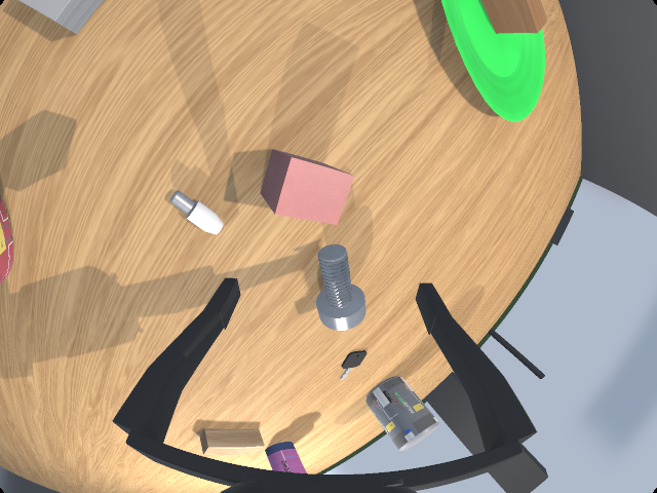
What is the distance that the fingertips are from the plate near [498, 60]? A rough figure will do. approx. 28 cm
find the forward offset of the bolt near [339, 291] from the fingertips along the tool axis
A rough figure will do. approx. 3 cm
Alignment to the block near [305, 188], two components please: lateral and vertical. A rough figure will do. left by 1 cm, up by 6 cm
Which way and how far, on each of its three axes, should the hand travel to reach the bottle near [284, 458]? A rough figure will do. left by 7 cm, down by 36 cm, back by 1 cm
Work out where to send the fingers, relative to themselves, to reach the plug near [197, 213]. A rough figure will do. left by 7 cm, up by 5 cm, forward by 0 cm
